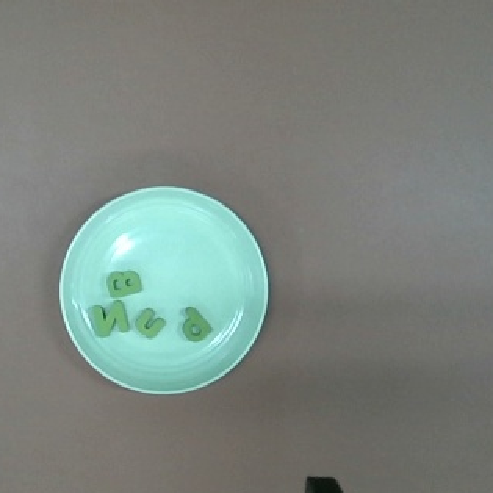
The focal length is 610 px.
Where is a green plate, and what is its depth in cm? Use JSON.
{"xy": [165, 274], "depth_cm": 60.5}
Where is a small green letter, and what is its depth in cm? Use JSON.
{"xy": [196, 329], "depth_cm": 60.5}
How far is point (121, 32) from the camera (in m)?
0.589
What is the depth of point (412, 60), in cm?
60.6
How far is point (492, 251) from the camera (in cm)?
62.5
